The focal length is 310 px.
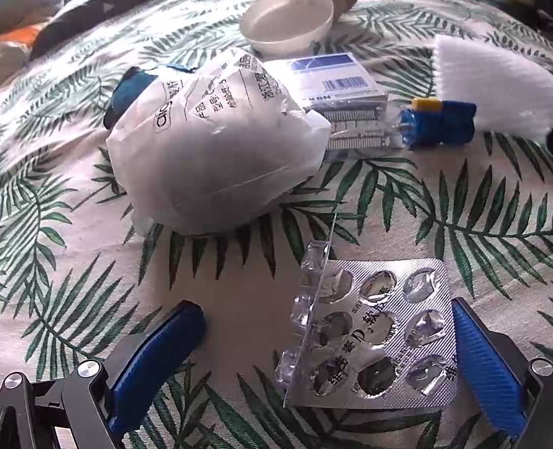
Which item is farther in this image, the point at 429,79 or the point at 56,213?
the point at 429,79

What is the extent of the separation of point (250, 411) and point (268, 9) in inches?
12.97

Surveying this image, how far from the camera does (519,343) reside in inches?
3.50

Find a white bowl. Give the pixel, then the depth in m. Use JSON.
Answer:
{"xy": [287, 19], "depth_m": 0.252}

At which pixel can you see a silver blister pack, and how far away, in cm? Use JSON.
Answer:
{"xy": [371, 336], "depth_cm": 9.7}

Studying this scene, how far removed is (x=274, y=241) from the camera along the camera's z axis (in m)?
0.134

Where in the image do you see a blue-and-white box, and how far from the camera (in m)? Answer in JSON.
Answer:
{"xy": [333, 79], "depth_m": 0.172}

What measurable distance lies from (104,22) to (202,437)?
2.764ft

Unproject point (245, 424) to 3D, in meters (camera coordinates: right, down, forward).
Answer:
(-0.013, 0.069, 0.092)

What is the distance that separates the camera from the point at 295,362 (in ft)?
0.325

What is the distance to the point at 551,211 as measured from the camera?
119mm

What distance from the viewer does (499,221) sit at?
4.85 inches

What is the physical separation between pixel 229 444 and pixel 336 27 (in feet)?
1.157

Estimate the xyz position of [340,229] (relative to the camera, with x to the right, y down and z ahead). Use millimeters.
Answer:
(28, 2, 133)

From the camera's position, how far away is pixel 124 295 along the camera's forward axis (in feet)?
0.429

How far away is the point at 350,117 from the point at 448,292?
0.347ft

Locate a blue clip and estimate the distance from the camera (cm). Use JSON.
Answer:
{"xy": [439, 123], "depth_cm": 14.5}

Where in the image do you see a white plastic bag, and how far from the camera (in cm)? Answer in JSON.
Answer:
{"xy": [216, 153], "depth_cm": 10.8}

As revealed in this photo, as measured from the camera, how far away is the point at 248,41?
24.6 centimetres

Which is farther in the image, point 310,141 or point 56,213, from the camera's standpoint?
point 56,213

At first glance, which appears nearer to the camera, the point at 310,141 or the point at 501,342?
the point at 501,342

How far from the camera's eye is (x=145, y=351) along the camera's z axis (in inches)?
3.32
